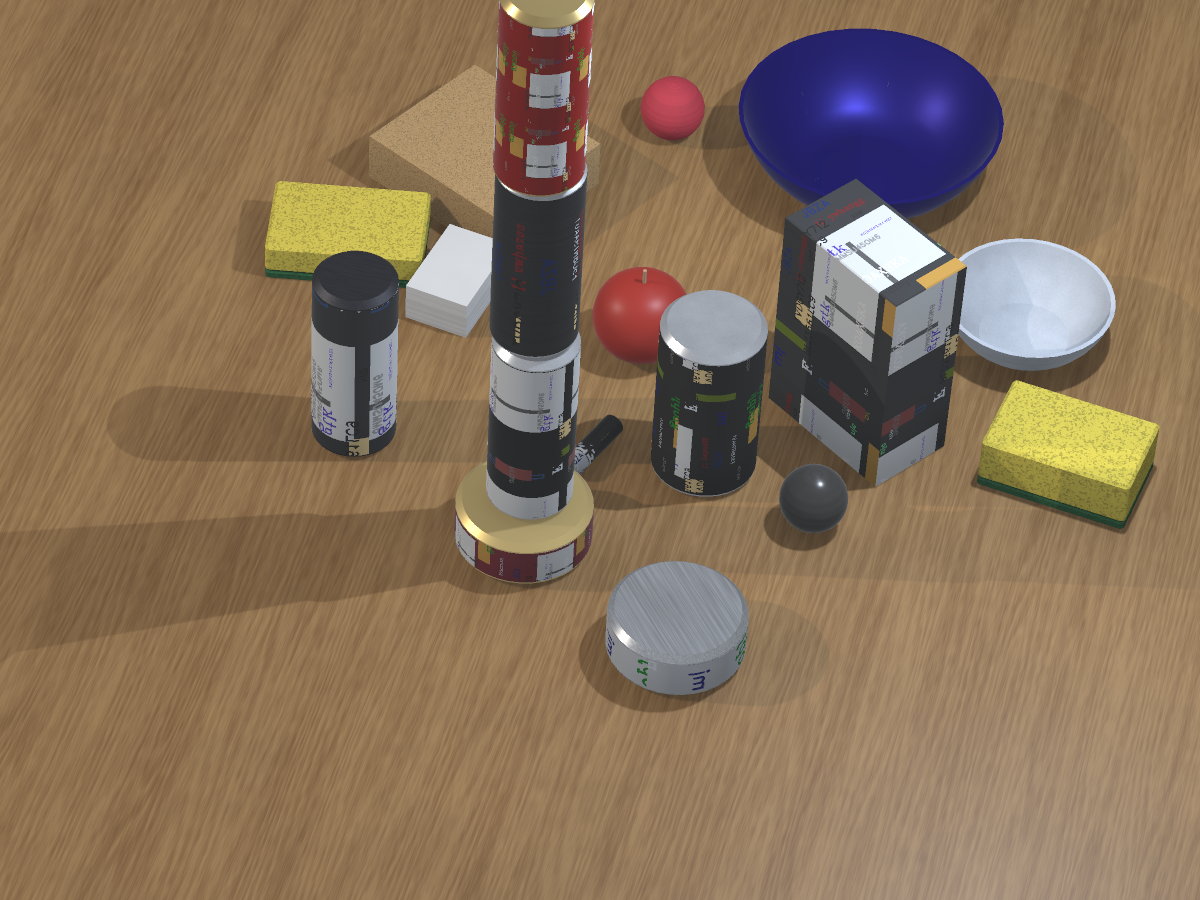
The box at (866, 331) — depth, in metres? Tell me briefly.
Estimated at 3.09 meters.
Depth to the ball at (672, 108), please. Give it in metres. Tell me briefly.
Depth: 3.36 meters.
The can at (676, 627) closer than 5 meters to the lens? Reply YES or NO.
YES
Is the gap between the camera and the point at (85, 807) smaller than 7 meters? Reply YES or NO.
YES
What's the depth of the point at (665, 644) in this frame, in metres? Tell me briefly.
That's 3.02 meters.
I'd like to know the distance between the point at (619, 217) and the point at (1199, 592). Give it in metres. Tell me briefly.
Roughly 0.48 meters in a straight line.
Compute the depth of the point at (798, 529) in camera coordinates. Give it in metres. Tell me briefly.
It's about 3.13 meters away.
